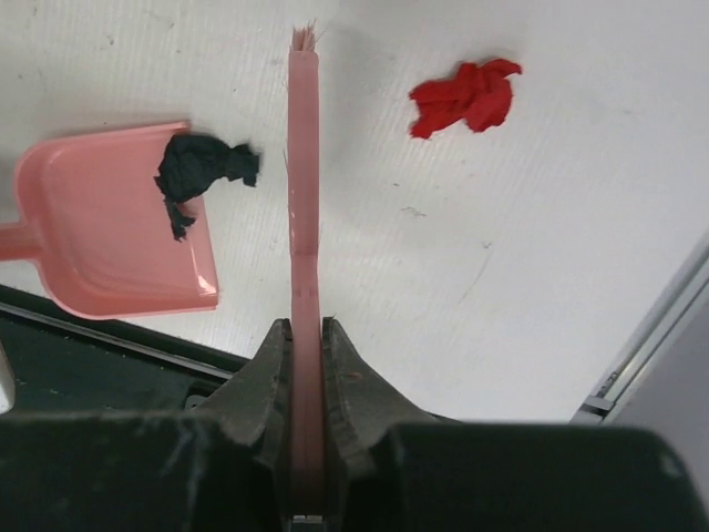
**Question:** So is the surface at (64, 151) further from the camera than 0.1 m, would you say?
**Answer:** yep

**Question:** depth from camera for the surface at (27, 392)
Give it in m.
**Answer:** It's about 0.421 m away.

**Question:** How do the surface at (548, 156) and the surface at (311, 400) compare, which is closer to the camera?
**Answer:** It looks like the surface at (311, 400) is nearer.

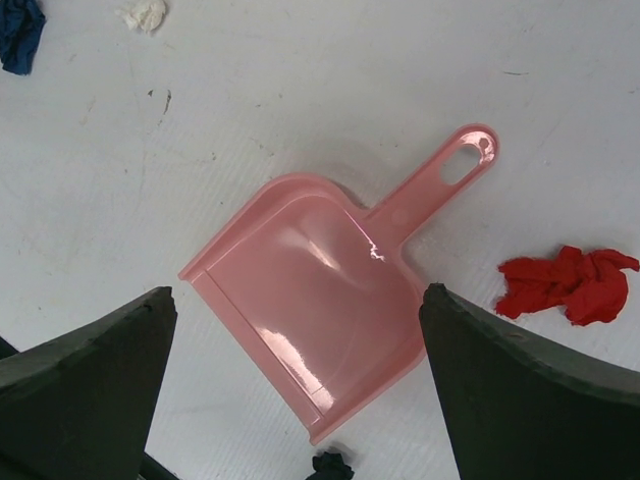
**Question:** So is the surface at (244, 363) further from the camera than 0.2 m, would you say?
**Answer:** yep

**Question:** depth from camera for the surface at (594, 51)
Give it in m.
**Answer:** It's about 0.256 m away.

